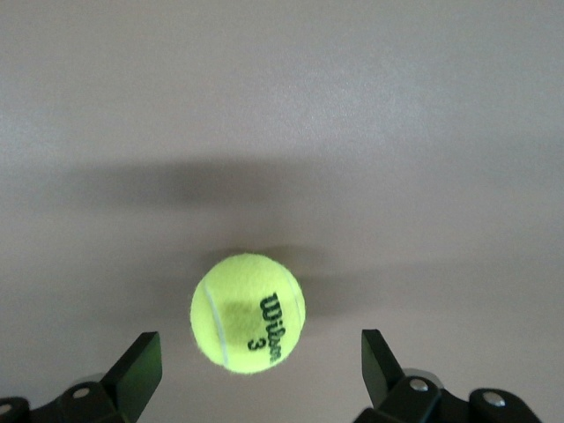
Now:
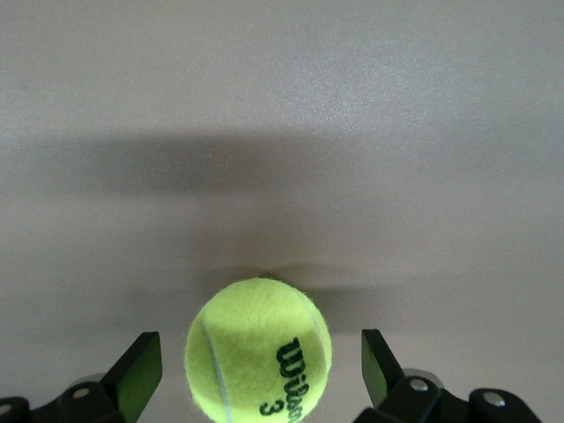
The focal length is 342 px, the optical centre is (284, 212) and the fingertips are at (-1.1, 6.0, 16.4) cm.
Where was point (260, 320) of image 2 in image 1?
[247, 280]
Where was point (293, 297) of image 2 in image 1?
[273, 265]
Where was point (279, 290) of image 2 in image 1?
[263, 260]
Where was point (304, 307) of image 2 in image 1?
[282, 273]
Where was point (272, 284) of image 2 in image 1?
[258, 257]
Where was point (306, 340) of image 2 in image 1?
[283, 295]
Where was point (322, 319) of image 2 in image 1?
[297, 283]
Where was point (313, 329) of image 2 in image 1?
[288, 287]
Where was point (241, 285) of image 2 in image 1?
[234, 258]
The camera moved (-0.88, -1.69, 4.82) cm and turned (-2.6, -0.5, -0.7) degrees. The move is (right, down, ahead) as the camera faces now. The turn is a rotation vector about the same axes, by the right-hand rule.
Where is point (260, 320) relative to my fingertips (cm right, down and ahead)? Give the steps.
In image 1: (247, 280)
Lens distortion: small
With the camera's turn undone = (247, 280) rotated by (2.6, 0.5, 0.7) degrees = (250, 264)
Shift in y = 264 - 320 = -56 px
Pixels from centre = 264 - 212 = 52 px
Depth = (focal length · move down - pixels from centre · move ahead) / shift = (342 · (-1.69) - 52 · 4.82) / (-56) = (-577.98 - 250.64) / (-56) = -828.62 / (-56) = 14.8 cm
Right of the camera = (x - centre x) · depth / focal length = (260 - 284) · 14.8 / 342 = -1.0 cm
Down from the camera = (y - centre y) · depth / focal length = (320 - 212) · 14.8 / 342 = 4.7 cm
From the fingertips = (right, down, depth) - fingertips = (-1.0, 4.7, 14.8) - (-1.1, 6.0, 16.4) = (0.1, -1.3, -1.6) cm
Between the fingers? maybe
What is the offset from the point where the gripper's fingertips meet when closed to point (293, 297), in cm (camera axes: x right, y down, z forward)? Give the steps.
In image 1: (273, 265)
Lens distortion: small
With the camera's turn undone = (273, 265) rotated by (2.6, 0.5, 0.7) degrees = (275, 249)
Shift in y = 249 - 297 = -48 px
Pixels from centre = 249 - 212 = 37 px
Depth = (focal length · move down - pixels from centre · move ahead) / shift = (342 · (-1.69) - 37 · 4.82) / (-48) = (-577.98 - 178.34) / (-48) = -756.32 / (-48) = 15.8 cm
Right of the camera = (x - centre x) · depth / focal length = (293 - 284) · 15.8 / 342 = 0.4 cm
Down from the camera = (y - centre y) · depth / focal length = (297 - 212) · 15.8 / 342 = 3.9 cm
From the fingertips = (right, down, depth) - fingertips = (0.4, 3.9, 15.8) - (-1.1, 6.0, 16.4) = (1.5, -2.1, -0.6) cm
Between the fingers? no
